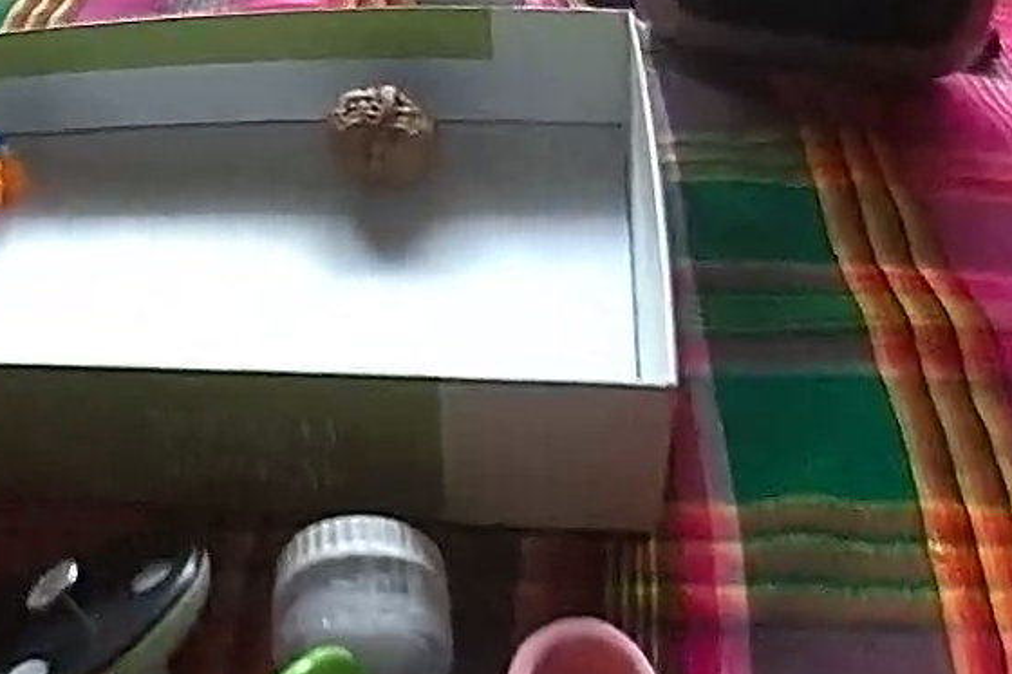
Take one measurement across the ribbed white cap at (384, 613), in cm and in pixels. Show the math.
True size ~ 2.6 cm
Endpoints: (271, 613), (450, 613)
Size in pixels = 450 - 271 = 179 px
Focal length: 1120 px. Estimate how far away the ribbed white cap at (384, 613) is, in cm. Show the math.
Depth = focal length * true size / size in pixels = 1120 * 2.6 / 179 = 16.3 cm
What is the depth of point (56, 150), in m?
0.304
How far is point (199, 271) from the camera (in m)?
0.257
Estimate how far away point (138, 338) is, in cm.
24.2
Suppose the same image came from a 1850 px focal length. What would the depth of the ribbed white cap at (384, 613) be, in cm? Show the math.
Depth = focal length * true size / size in pixels = 1850 * 2.6 / 179 = 26.9 cm
